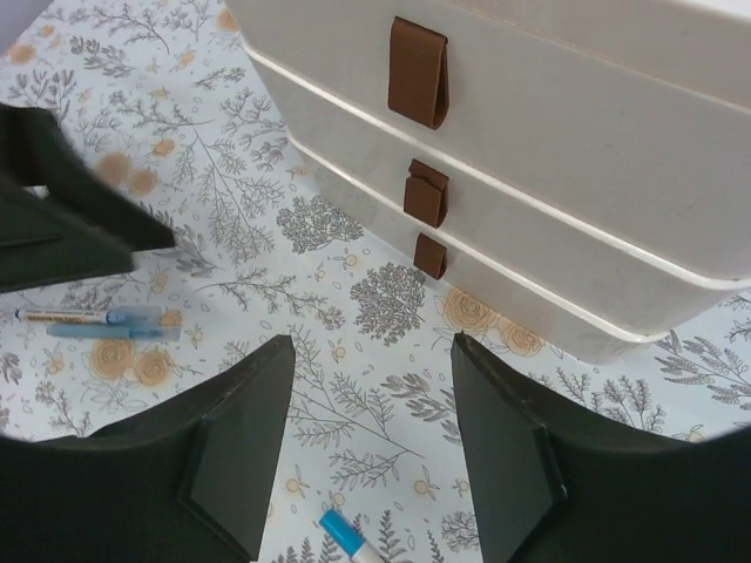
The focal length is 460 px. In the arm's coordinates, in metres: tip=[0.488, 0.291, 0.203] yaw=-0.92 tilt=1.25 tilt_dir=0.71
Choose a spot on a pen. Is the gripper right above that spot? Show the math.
Pen: pixel (63, 331)
Going straight down, the gripper lands at: (423, 409)
Offset right in the image ≈ -0.293 m
Offset up in the image ≈ 0.065 m
Image right, in the arm's axes = (cos(yaw), sin(yaw)) = (cos(-0.92), sin(-0.92)) = (0.606, -0.796)
Image up, in the arm's axes = (-sin(yaw), cos(yaw)) = (0.796, 0.606)
Move = offset right × image right + offset up × image up = -0.293 × (0.606, -0.796) + 0.065 × (0.796, 0.606) = (-0.126, 0.273) m
Goal = tip + move = (0.488, 0.291) + (-0.126, 0.273) = (0.362, 0.564) m
Length of the move = √((-0.126)² + 0.273²) = 0.301 m
Lined up (within 0.02 m)? 0.301 ≥ 0.02, so no
